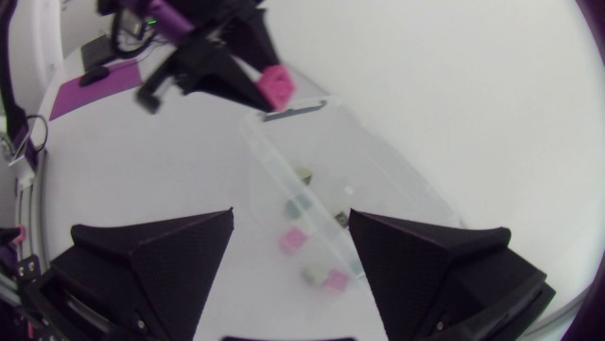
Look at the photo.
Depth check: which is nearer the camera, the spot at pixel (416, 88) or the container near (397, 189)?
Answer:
The container near (397, 189) is nearer the lens.
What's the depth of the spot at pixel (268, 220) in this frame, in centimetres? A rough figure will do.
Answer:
I'd estimate 35 cm.
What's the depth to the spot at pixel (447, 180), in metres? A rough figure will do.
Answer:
The camera is 0.51 m from the spot at pixel (447, 180).
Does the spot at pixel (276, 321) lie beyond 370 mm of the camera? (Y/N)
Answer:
N.
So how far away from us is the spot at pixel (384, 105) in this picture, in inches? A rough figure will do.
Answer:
I'd say 24 in.
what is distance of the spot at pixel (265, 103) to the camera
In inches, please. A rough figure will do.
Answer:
The spot at pixel (265, 103) sits about 7 in away.
